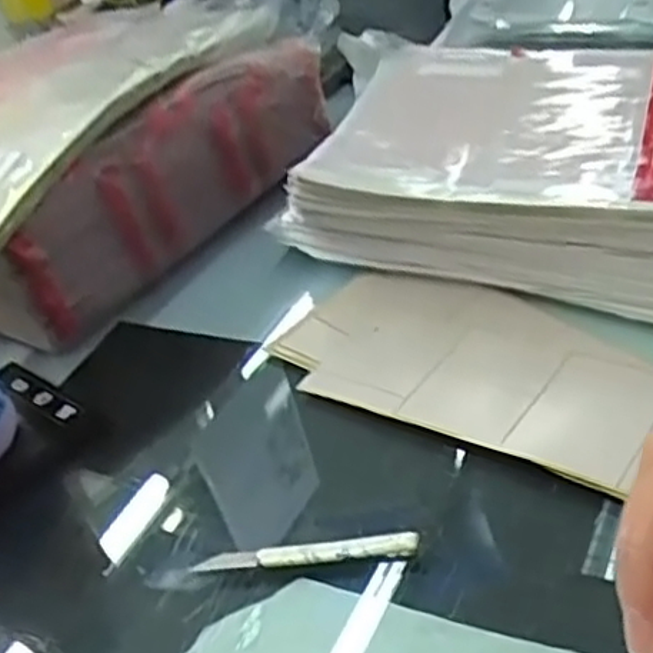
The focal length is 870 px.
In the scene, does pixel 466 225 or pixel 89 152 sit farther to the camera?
pixel 89 152

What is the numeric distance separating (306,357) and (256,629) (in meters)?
0.19

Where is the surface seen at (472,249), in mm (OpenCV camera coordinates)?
(93, -47, 565)

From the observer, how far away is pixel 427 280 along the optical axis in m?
0.59

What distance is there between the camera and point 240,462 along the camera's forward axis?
131.9cm

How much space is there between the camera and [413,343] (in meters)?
0.54

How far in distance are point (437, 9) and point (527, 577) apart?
2.237 ft

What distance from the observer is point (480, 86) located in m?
0.67

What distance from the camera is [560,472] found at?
16.87 inches

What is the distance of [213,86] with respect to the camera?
673mm

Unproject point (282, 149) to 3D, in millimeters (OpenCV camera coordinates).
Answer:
(-29, -131, 736)

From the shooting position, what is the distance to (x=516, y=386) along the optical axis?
0.48 meters

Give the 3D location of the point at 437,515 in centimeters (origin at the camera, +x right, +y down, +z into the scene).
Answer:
(5.5, 9.3, 42.5)

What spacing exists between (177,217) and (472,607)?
0.39 meters

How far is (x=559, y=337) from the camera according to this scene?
51.8 cm

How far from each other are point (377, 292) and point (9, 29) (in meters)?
0.49

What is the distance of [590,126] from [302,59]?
24.4 centimetres

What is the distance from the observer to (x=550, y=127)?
0.59 metres

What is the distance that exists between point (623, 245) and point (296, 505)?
916 mm
